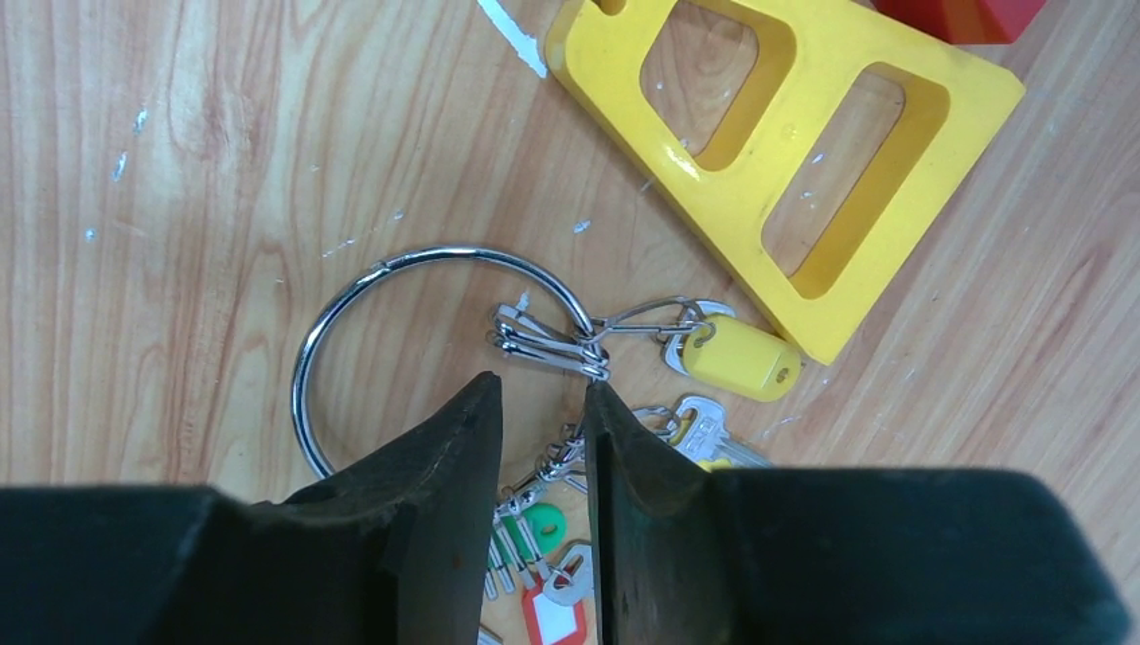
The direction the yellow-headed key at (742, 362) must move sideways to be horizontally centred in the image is left.
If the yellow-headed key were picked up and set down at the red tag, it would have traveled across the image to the left.
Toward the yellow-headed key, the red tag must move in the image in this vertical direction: up.
